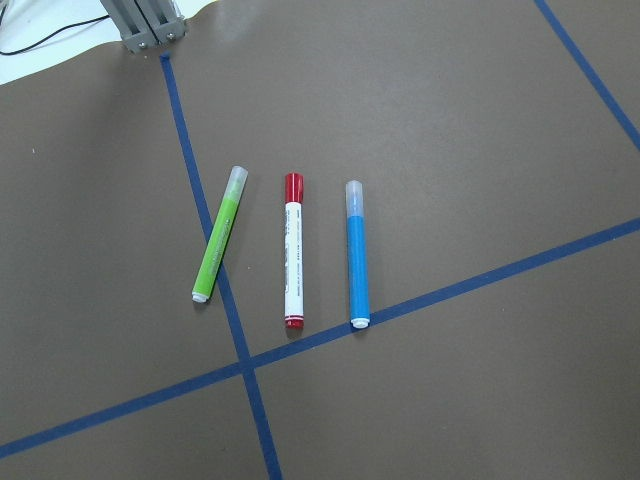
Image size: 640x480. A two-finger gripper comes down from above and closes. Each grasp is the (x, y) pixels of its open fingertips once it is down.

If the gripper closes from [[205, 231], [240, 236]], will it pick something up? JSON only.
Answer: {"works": true}

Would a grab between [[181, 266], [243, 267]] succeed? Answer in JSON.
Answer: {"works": true}

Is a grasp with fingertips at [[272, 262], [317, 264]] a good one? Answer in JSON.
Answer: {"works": true}

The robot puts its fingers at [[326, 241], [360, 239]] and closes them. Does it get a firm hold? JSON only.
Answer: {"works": false, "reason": "misses"}

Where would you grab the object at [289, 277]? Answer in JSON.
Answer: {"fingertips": [[275, 249], [314, 247]]}

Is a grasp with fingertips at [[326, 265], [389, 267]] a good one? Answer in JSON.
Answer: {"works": true}

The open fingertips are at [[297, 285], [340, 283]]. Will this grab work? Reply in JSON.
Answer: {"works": false, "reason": "misses"}

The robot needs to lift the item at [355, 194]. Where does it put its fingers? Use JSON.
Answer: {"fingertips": [[336, 253], [378, 251]]}

